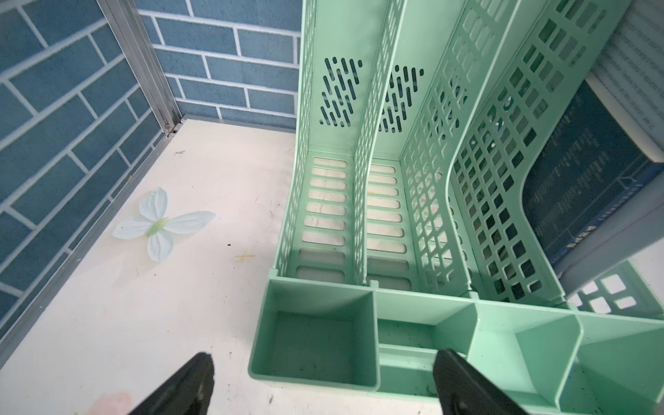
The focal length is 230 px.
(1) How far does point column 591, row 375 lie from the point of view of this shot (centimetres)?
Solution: approx. 22.8 centimetres
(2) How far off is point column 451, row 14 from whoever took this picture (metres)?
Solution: approx. 0.252 metres
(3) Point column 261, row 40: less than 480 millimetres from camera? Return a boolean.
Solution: true
